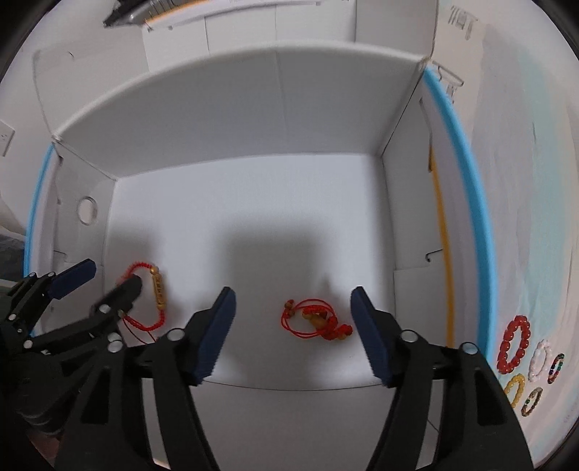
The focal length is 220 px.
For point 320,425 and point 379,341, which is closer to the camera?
point 379,341

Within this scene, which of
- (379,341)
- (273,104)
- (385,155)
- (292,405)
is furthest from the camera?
(385,155)

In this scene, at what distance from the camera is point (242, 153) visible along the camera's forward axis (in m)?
0.191

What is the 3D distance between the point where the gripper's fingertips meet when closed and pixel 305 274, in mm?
50

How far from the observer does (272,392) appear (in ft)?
0.521

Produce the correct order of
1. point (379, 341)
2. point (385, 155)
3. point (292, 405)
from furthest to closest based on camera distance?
1. point (385, 155)
2. point (292, 405)
3. point (379, 341)

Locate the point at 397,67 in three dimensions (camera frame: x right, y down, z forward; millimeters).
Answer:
(60, -99, 93)

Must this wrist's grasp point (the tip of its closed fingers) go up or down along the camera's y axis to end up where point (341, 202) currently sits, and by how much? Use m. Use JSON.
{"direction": "up", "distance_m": 0.066}

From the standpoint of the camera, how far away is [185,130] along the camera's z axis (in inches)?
5.83

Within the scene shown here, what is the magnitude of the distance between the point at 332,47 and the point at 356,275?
0.163 metres

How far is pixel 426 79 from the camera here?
9.2 centimetres

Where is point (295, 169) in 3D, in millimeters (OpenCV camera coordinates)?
(0, -60, 194)

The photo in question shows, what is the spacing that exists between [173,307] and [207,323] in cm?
12.9

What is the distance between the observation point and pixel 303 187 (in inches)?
7.57

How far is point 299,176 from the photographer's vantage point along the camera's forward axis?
0.193m

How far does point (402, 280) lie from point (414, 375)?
12.5 centimetres

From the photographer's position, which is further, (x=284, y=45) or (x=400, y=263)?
(x=400, y=263)

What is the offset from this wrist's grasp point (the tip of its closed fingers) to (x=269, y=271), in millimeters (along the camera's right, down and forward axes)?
(-23, -7, 52)

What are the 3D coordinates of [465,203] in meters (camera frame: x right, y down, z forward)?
(0.081, -0.016, 0.083)

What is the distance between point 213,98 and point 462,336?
20.2cm

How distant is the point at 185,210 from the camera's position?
0.646 ft

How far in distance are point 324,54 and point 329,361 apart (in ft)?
0.703

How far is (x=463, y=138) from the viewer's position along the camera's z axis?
0.255ft

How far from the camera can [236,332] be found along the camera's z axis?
0.172m

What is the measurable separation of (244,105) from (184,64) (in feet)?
0.173

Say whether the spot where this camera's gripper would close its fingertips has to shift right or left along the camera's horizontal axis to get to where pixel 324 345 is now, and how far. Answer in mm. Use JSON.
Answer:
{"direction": "right", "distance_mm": 22}

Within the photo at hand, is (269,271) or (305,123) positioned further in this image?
(269,271)
